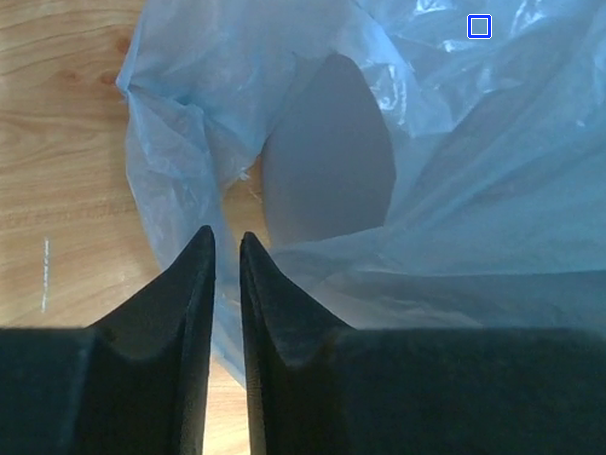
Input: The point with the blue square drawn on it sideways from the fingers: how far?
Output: 0.095 metres right
